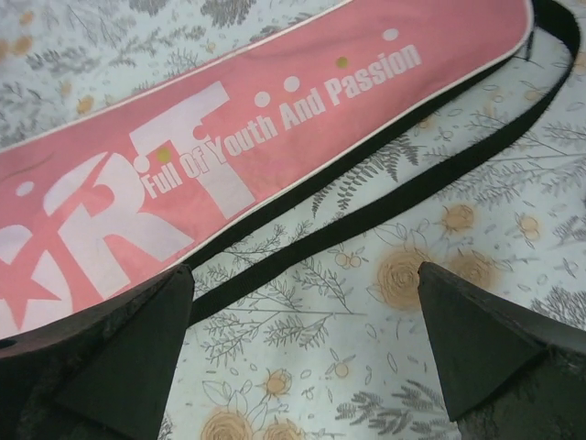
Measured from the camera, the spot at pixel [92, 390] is 0.083 m away.
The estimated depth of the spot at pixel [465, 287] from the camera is 0.114 m.
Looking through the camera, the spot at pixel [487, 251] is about 0.262 m away.
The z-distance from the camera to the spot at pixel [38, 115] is 0.428 m.
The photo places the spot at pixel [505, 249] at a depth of 0.259 m.
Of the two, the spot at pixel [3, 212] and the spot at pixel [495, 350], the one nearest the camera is the spot at pixel [495, 350].
